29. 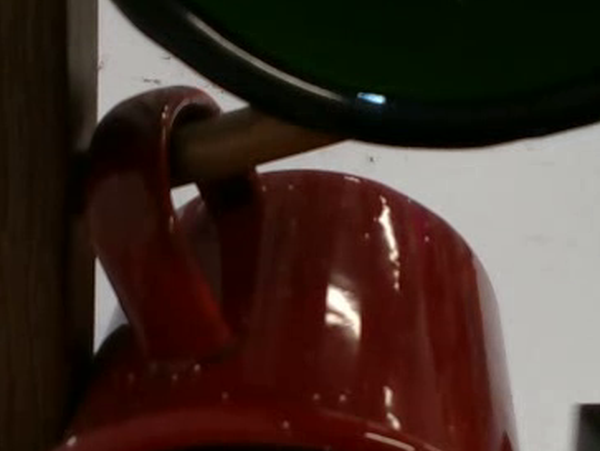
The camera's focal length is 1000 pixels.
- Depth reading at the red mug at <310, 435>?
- 14.4 cm
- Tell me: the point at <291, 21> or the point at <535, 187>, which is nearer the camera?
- The point at <291, 21>
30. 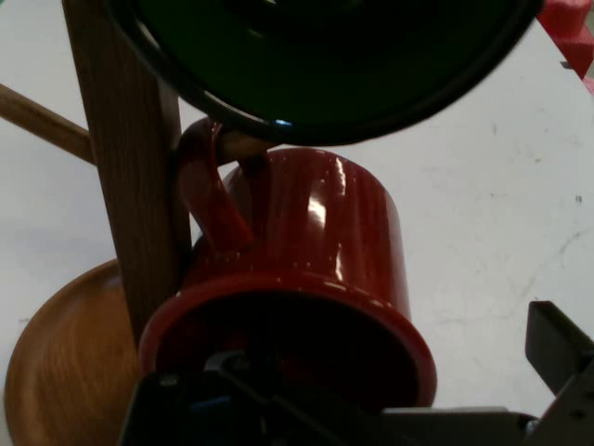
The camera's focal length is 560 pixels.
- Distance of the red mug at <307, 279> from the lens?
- 17.0 cm
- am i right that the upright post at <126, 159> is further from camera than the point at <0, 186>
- Nope
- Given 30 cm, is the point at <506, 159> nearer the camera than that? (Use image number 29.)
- Nope
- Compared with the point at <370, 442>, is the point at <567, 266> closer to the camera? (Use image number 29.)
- Nope
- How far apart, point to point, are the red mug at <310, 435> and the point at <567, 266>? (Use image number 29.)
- 28.1 cm
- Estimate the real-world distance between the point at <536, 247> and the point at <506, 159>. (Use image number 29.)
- 6.5 cm
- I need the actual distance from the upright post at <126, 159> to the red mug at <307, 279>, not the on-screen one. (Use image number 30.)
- 6.9 cm
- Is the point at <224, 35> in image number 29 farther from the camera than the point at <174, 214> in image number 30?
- Nope
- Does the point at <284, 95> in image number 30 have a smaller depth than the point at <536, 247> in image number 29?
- Yep
